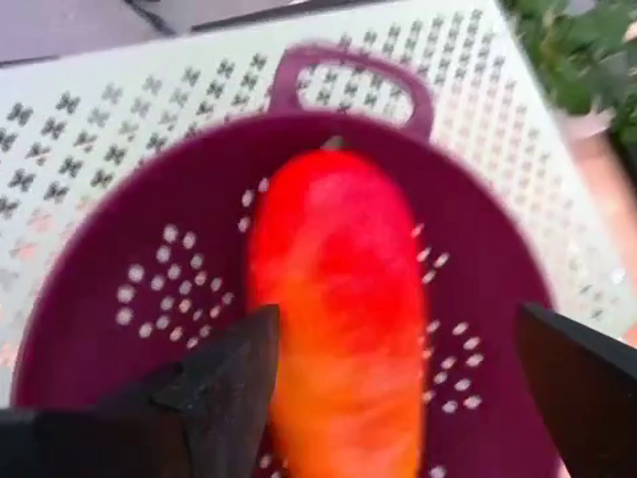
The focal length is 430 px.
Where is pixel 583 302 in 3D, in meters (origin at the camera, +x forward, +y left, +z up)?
(0.233, -0.152, -0.036)

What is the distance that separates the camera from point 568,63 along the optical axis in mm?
385

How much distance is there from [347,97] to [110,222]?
0.454 ft

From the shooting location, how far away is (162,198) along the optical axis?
0.390ft

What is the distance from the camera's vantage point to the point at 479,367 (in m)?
0.151

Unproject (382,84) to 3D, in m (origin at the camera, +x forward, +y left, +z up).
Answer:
(0.221, -0.034, 0.080)

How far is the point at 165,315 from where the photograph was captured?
0.134 meters

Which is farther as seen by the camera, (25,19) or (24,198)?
(25,19)

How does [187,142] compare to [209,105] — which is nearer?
[187,142]

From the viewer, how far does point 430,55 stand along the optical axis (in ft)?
0.771

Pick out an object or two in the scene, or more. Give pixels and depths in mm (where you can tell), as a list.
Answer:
- larger red-orange oblong fruit (336, 299): 118 mm
- purple mesh bowl (128, 252)

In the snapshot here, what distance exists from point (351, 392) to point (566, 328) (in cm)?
5.9

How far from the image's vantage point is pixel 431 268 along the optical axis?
0.525 feet

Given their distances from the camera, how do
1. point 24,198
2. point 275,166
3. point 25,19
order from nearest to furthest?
point 275,166, point 24,198, point 25,19

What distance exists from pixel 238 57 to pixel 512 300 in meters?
0.156

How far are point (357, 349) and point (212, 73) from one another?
138mm

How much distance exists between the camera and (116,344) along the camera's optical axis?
0.121 metres

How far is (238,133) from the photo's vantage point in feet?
0.392
